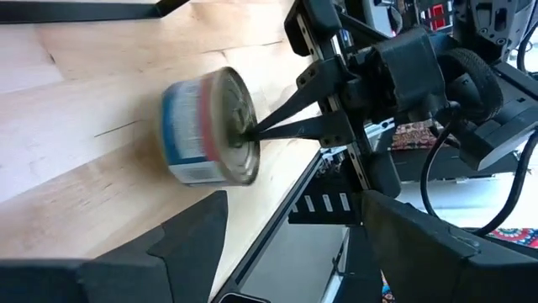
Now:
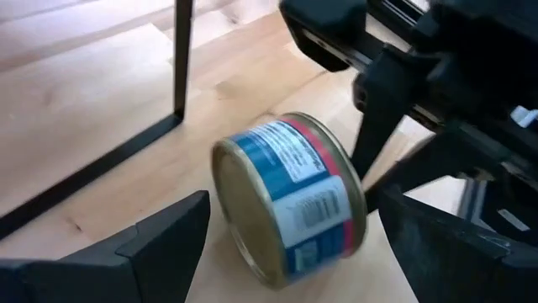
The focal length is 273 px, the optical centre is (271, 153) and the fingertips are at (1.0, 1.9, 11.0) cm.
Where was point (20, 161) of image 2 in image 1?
out of view
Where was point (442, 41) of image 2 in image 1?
[361, 69]
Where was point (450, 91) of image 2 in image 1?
[352, 94]
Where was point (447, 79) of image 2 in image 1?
[354, 88]
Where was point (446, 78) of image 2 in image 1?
[354, 87]
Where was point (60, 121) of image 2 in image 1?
out of view
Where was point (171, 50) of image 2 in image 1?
out of view
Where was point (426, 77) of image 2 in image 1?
[347, 81]
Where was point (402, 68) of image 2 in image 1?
[338, 71]
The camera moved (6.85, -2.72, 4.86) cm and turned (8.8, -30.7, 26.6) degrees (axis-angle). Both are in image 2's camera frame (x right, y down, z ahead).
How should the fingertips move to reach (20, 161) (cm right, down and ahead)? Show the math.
Same point in image 1: out of view, so can't triangulate
Depth by eye ≈ 15.1 cm
Right of the camera ≈ -14.1 cm
Down from the camera ≈ 0.4 cm
From the fingertips = (right, down, depth) − fingertips = (-14.1, 0.4, 15.1) − (1.0, 1.9, 11.0) = (-15.1, -1.5, 4.1) cm
Between the fingers? no
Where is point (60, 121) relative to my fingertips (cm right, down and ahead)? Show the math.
Same point in image 1: out of view, so can't triangulate
Depth by eye ≈ 16.9 cm
Right of the camera ≈ -13.3 cm
Down from the camera ≈ -2.0 cm
From the fingertips = (right, down, depth) − fingertips = (-13.3, -2.0, 16.9) − (1.0, 1.9, 11.0) = (-14.3, -3.9, 5.9) cm
Between the fingers? no
